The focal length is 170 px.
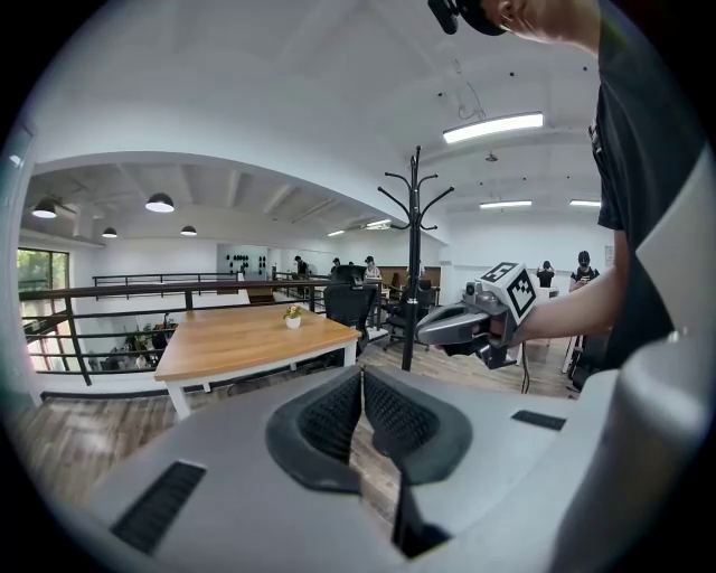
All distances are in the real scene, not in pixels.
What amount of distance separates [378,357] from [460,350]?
2065mm

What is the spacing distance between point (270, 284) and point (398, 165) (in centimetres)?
321.0

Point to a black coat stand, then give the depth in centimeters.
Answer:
[414,212], 77.5 centimeters

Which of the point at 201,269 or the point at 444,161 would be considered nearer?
the point at 444,161

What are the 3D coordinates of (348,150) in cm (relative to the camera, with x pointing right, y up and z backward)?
(-14.2, 197.7, -206.0)

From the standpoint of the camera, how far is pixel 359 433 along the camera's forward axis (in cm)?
97.9

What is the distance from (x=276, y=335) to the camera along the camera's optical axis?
85.3 centimetres

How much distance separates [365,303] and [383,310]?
2128 mm

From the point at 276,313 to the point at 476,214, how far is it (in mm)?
5614

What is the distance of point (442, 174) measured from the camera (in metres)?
3.16

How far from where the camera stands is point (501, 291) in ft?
0.64

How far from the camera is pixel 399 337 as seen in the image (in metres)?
2.56

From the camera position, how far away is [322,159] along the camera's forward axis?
180.5 cm

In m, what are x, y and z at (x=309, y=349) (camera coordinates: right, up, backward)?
(-0.234, -0.302, -0.763)

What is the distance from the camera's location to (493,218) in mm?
3882

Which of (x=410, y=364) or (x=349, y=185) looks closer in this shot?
(x=410, y=364)

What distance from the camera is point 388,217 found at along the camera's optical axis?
2.96 m
